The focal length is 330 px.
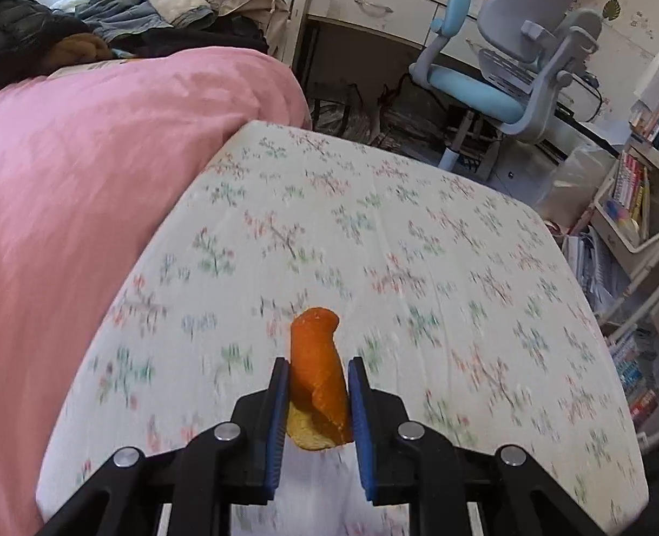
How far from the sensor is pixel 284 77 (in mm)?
636

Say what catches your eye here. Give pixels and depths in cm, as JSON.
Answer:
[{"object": "orange peel", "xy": [318, 368], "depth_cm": 11.2}, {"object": "pink duvet", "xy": [49, 195], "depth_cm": 18.9}, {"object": "floral bedsheet", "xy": [428, 260], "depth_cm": 31.7}, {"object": "blue-grey desk chair", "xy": [509, 65], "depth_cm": 68.0}]

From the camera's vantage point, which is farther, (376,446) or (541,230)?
(541,230)

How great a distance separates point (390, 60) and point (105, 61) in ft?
4.299

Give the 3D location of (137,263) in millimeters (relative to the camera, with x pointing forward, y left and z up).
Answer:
(223, 145, 5)

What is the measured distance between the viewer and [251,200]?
0.310 metres

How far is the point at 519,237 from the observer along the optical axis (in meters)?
0.409

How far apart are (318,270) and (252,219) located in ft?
0.261

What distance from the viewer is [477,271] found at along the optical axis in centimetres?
32.7

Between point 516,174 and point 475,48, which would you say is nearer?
point 475,48

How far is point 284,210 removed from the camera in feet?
1.026

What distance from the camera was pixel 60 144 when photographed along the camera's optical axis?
22.6 cm

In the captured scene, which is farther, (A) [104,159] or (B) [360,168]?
(B) [360,168]

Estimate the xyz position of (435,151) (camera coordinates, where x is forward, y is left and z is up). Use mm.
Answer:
(1380, -475, 527)

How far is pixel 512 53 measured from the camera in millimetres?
635

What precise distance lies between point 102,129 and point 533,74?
37.82 inches

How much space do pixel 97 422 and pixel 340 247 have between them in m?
0.233

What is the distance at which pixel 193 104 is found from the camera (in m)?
0.370
